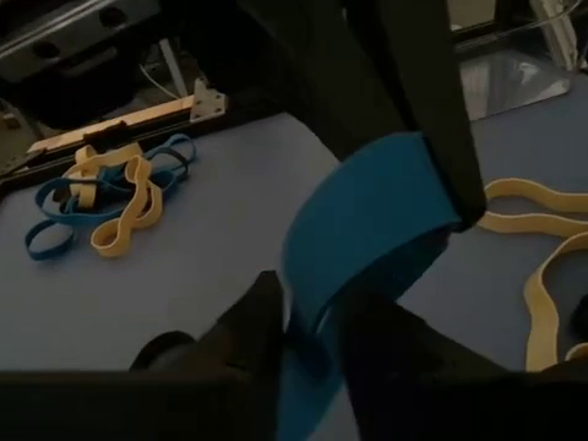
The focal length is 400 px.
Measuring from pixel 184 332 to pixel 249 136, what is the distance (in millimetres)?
295

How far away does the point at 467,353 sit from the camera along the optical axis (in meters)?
0.07

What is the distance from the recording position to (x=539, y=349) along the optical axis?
0.682 ft

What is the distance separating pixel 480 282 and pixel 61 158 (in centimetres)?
56.3

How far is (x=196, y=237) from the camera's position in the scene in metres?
0.36

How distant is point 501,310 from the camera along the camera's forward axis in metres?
0.24

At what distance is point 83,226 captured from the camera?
42.0 cm

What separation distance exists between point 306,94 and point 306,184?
1.005 ft

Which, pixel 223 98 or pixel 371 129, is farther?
pixel 223 98

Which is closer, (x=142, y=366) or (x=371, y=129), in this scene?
(x=371, y=129)

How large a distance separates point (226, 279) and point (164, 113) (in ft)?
1.21

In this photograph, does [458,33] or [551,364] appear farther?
[458,33]

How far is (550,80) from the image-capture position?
1.437 ft

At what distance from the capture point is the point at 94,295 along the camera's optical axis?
0.33 metres

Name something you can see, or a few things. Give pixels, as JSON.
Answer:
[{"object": "blue band", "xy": [306, 324]}]

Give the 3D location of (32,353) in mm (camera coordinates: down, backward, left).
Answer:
(103, -296, 203)

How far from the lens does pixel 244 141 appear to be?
1.618 ft

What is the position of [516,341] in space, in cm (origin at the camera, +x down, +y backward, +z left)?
(6.7, -22.3, -12.3)
